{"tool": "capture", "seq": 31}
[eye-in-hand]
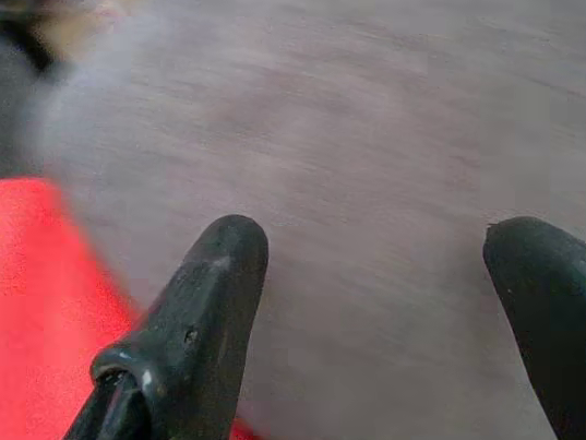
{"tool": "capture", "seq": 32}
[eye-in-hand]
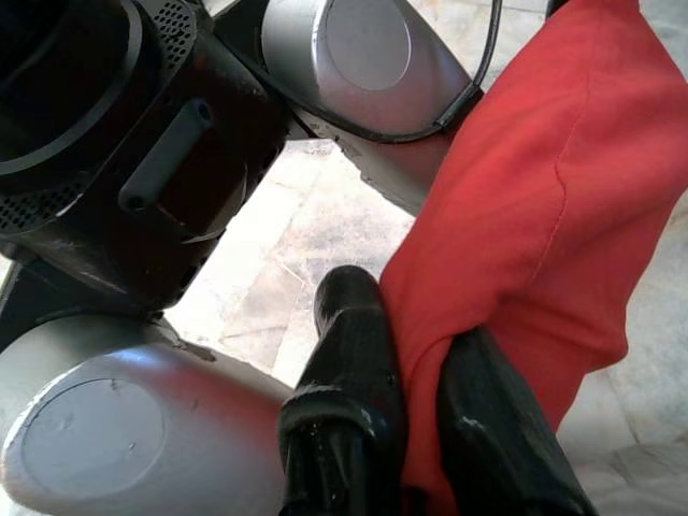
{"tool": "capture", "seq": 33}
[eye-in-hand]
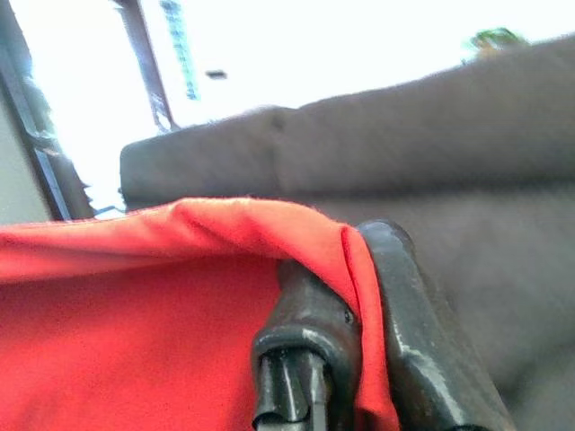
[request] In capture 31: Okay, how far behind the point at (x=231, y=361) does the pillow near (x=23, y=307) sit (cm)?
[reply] 10.4
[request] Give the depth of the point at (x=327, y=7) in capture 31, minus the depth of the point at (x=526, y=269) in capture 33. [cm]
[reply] -34.7
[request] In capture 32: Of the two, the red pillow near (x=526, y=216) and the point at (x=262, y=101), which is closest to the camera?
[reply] red pillow near (x=526, y=216)
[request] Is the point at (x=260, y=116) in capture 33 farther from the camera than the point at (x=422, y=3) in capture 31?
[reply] yep
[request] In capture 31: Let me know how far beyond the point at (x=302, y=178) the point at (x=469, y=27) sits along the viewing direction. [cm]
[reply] 2.0
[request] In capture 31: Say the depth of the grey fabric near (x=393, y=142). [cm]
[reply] 13.6
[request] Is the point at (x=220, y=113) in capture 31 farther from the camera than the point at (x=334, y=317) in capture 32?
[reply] yep
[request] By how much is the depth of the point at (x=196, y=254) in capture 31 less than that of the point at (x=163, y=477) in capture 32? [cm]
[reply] 11.6
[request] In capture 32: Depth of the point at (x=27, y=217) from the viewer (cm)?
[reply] 17.2
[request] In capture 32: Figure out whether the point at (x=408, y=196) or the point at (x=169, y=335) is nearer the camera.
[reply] point at (x=169, y=335)
